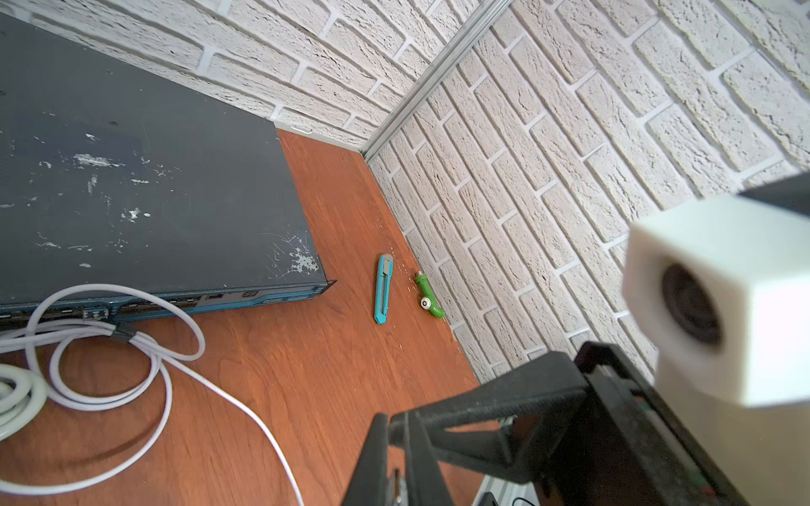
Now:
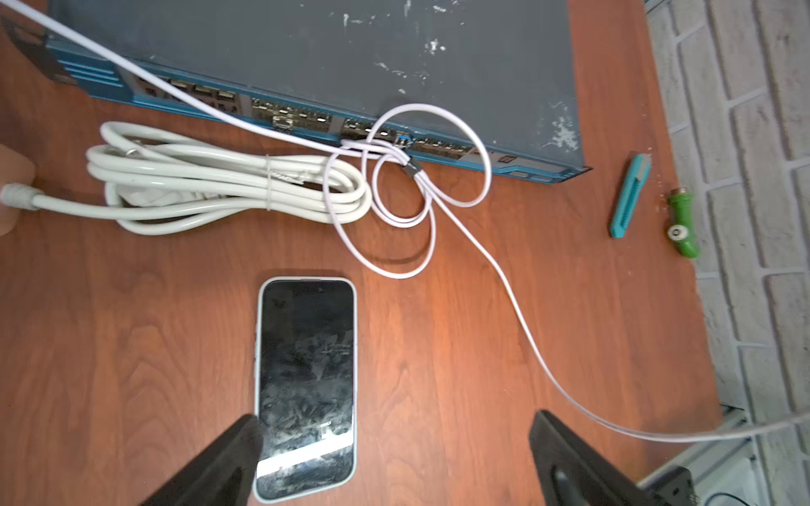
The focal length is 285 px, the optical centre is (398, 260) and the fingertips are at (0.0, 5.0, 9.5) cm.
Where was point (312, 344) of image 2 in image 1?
out of view
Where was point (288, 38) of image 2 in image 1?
out of view
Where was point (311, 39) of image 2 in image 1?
out of view
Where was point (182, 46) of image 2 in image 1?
out of view
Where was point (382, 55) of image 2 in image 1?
[50, 234]
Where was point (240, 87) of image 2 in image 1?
out of view
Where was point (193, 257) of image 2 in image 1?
out of view
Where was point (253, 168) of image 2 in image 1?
out of view
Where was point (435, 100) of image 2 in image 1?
[136, 266]
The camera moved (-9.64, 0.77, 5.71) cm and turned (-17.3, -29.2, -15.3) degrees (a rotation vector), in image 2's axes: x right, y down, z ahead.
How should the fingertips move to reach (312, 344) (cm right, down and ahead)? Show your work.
Match in image 1: out of view, so can't triangulate
Depth by eye ≈ 22.0 cm
Right of the camera ≈ -6.7 cm
Down from the camera ≈ 6.0 cm
From the fingertips = (right, down, depth) − fingertips = (-6.7, 6.0, 22.0) − (0.0, 5.0, 9.5) = (-6.7, 1.0, 12.5) cm
Would closing now pinch that exact spot? no
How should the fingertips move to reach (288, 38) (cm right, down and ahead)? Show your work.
Match in image 1: out of view, so can't triangulate
Depth by eye ≈ 20.8 cm
Right of the camera ≈ -8.0 cm
Down from the camera ≈ -15.3 cm
From the fingertips = (right, down, depth) − fingertips = (-8.0, -15.3, 20.8) − (0.0, 5.0, 9.5) = (-8.0, -20.3, 11.3) cm
Would closing now pinch that exact spot? no
